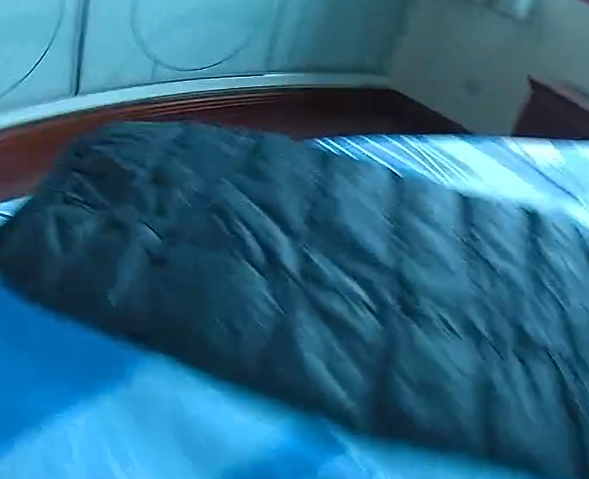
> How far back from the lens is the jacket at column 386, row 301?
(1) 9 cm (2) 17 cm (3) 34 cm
(2)
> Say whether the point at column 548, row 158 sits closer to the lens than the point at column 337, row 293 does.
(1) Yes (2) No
(2)
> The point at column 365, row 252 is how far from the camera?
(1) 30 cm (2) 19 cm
(2)
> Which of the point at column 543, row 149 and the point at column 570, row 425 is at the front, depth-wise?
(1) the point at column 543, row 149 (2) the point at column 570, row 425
(2)
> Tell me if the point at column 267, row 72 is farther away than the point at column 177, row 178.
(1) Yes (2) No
(1)
